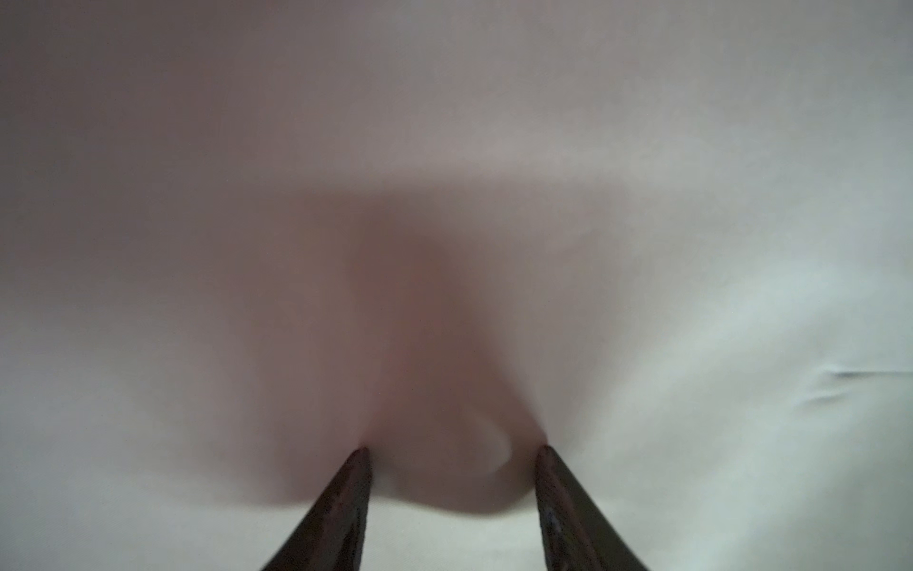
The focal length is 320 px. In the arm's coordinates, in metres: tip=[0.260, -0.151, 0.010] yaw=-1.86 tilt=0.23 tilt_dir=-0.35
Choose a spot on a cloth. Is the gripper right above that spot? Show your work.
Cloth: pixel (448, 232)
Going straight down, the gripper lands at: (453, 464)
Error right in the image ≈ -0.001 m
Error up in the image ≈ 0.064 m
Image right, in the arm's axes = (cos(yaw), sin(yaw)) = (cos(-1.86), sin(-1.86)) = (-0.285, -0.958)
Image up, in the arm's axes = (-sin(yaw), cos(yaw)) = (0.958, -0.285)
Move = error right × image right + error up × image up = -0.001 × (-0.285, -0.958) + 0.064 × (0.958, -0.285) = (0.062, -0.017) m
Target = tip + move = (0.260, -0.151) + (0.062, -0.017) = (0.322, -0.168) m
Distance to move = √(0.062² + (-0.017)²) = 0.064 m
Lined up (within 0.02 m)? 0.064 ≥ 0.02, so no
